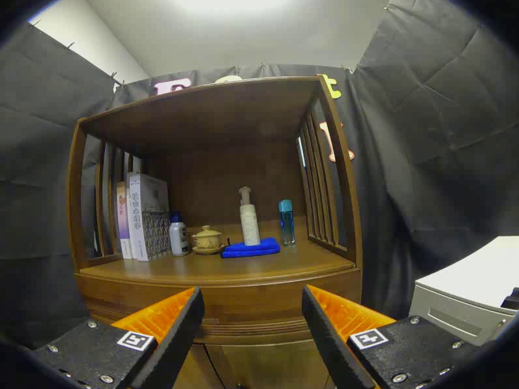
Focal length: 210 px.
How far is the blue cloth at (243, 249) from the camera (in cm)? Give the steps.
Actual size ≈ 13.7 cm
Endpoints: (222, 253), (278, 244)
Size in the image = √((278 - 222)² + (253 - 244)²) = 57 px
Depth = focal length · actual size / size in the image = 210 · 13.7 / 57 = 50.5 cm
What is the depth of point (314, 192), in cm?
53.0
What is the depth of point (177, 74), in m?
1.42
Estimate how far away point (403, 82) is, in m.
0.79
